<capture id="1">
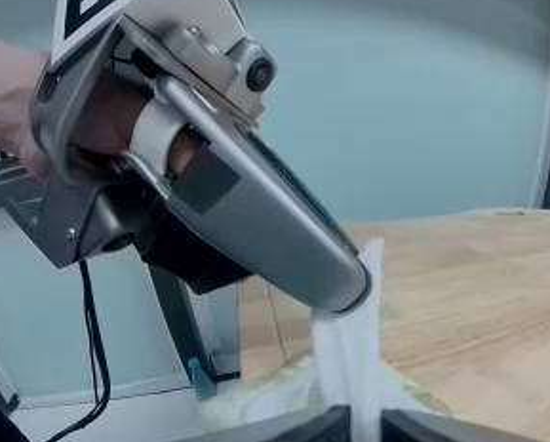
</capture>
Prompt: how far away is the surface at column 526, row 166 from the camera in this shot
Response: 105.7 cm

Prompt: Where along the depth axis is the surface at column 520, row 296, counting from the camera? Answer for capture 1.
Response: 25.8 cm

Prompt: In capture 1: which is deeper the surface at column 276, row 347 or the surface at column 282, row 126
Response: the surface at column 282, row 126

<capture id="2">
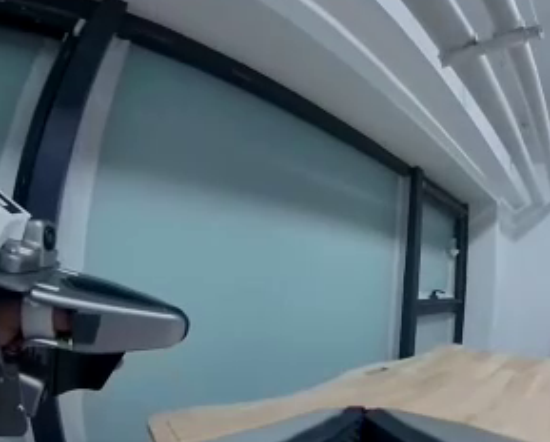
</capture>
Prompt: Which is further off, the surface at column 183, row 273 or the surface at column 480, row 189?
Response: the surface at column 480, row 189

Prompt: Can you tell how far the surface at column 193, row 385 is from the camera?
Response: 92.6 cm

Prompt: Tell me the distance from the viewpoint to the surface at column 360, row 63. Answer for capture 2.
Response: 101.9 cm

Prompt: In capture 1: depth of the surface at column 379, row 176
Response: 98.6 cm

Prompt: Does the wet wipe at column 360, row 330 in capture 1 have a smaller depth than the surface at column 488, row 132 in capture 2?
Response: yes

